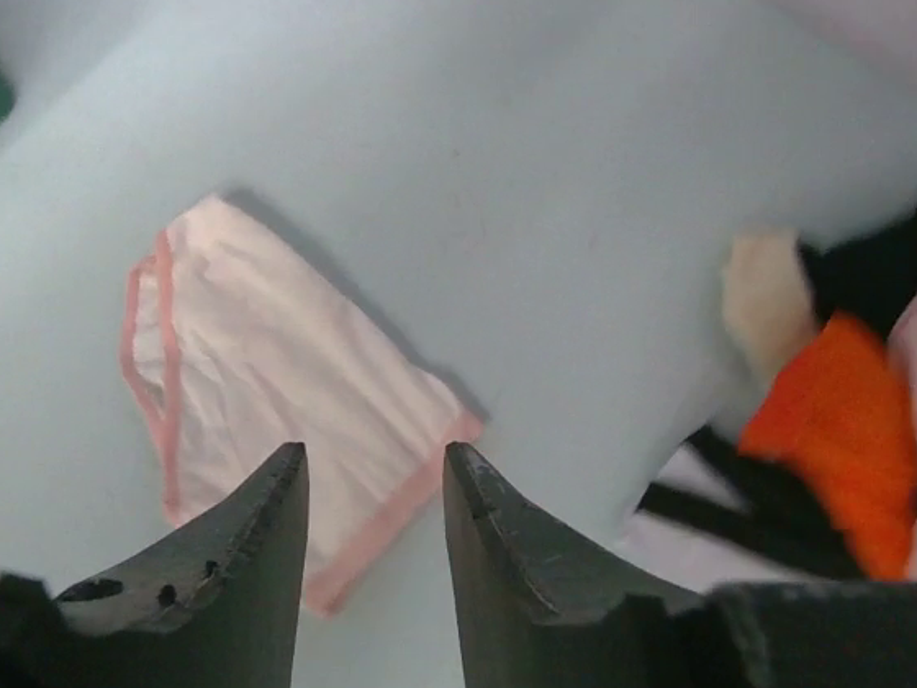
**Question:** If the image were rotated by four quarter turns, would the cloth seen at (262, 367) sit on the left or right?
**Answer:** left

**Question:** If an object at the centre and the cloth seen at (262, 367) were listed from left to right, would the cloth seen at (262, 367) be listed before or after the centre object?
**Answer:** before

